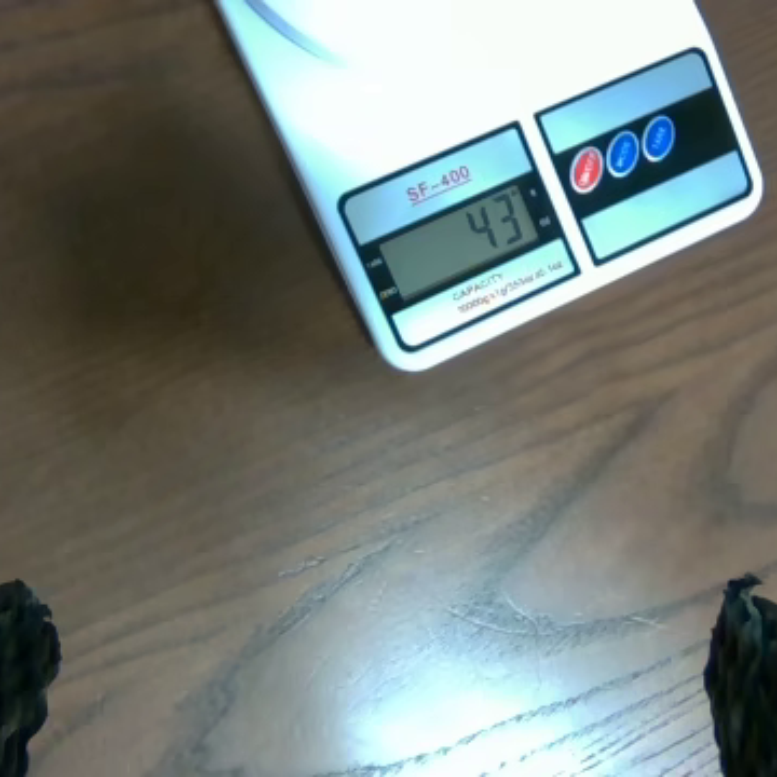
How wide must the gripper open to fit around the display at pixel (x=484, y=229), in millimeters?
20 mm
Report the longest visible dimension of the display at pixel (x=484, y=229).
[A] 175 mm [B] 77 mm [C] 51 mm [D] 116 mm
C
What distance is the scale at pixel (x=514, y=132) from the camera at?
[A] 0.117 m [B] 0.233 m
B
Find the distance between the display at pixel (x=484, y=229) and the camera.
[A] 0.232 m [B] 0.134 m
A
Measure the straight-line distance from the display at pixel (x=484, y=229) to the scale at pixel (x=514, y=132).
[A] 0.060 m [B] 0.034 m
B
